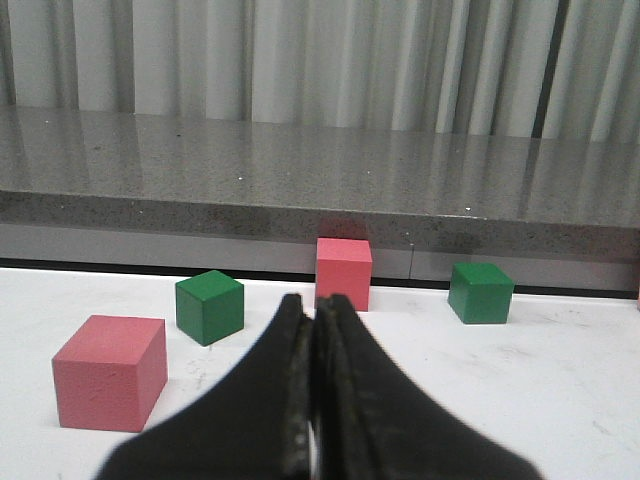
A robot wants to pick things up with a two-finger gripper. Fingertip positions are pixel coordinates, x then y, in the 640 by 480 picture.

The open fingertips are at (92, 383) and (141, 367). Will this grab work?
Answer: No

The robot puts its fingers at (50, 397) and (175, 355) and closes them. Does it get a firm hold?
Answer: Yes

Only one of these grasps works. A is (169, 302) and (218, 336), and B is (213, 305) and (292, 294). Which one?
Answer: A

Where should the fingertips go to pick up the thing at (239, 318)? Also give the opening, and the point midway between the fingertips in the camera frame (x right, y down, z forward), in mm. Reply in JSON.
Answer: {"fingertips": [[167, 306], [250, 321]], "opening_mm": 87, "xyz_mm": [-110, 94, 482]}

